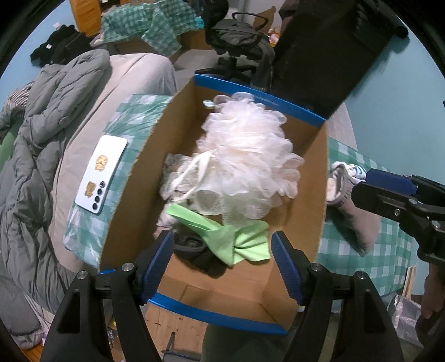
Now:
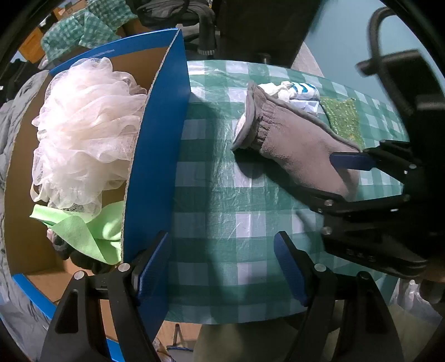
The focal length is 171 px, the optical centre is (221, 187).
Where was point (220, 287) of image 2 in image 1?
hidden
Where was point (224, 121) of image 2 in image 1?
hidden
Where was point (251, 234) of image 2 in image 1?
[320, 252]
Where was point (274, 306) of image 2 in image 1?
hidden
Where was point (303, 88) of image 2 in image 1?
[360, 171]
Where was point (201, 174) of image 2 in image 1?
hidden
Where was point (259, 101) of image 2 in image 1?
[345, 180]
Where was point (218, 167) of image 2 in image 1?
hidden
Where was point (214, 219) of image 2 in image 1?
hidden
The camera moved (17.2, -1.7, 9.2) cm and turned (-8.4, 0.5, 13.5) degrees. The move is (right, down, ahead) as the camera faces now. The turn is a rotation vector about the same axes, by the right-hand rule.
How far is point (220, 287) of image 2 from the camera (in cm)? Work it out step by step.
In image 1: hidden, so can't triangulate
Estimated depth ~ 17.9 cm
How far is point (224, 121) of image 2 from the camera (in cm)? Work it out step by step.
In image 1: hidden, so can't triangulate
Estimated depth ~ 21.4 cm
